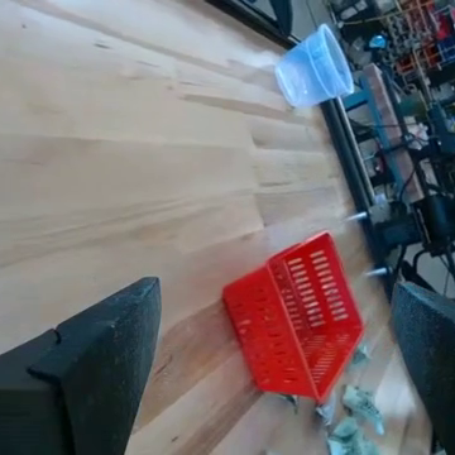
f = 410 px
the red basket at column 277, row 316 vertical alignment error from the tool axis, hand camera - 11 centimeters down
lens-to-red basket at column 277, row 316 distance - 31 centimeters
